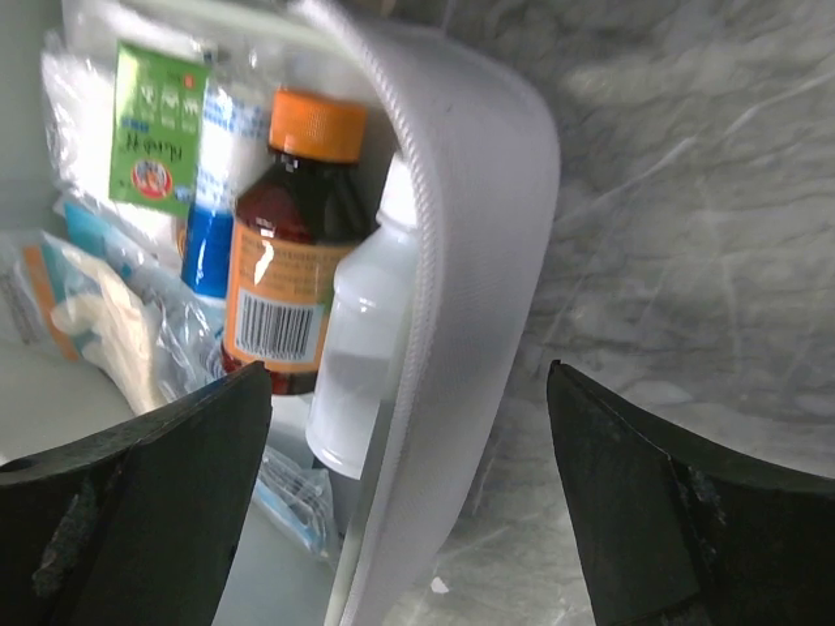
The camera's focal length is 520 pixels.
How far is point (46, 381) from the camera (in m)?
0.279
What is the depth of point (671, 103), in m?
0.139
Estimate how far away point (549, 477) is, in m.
0.190
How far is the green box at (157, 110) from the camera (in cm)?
18.9
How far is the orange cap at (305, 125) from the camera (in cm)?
15.1
